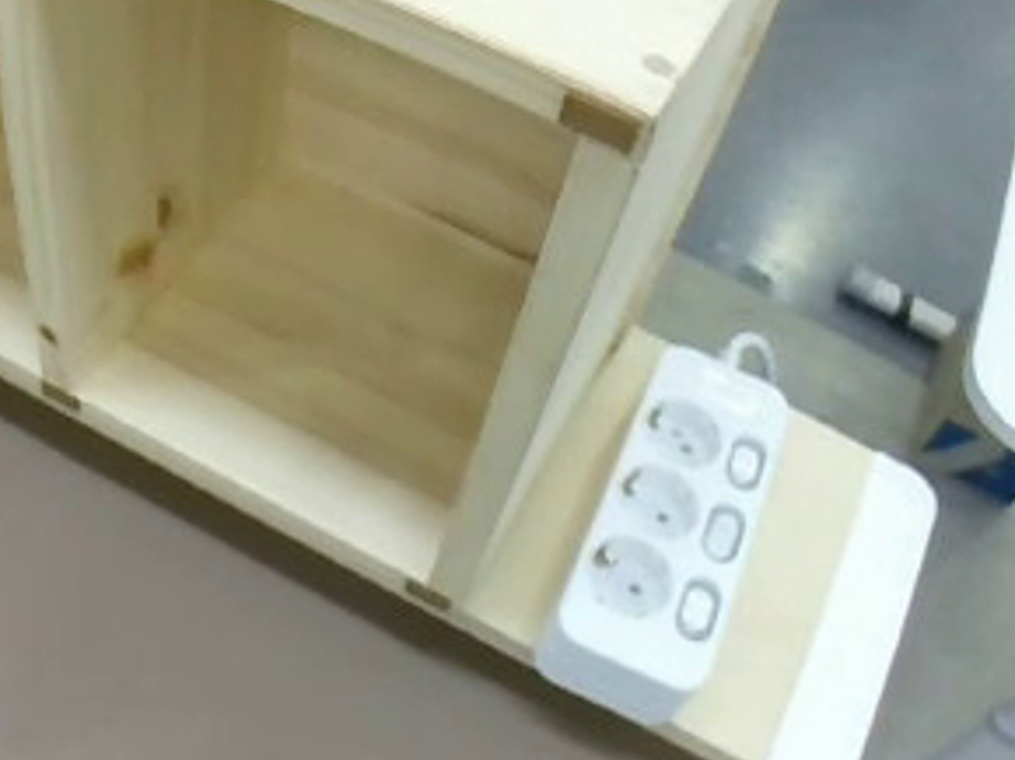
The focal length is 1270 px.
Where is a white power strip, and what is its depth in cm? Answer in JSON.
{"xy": [631, 639], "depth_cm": 51.2}
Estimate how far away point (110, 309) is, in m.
0.551
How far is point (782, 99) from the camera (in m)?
2.343
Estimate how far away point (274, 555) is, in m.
0.609
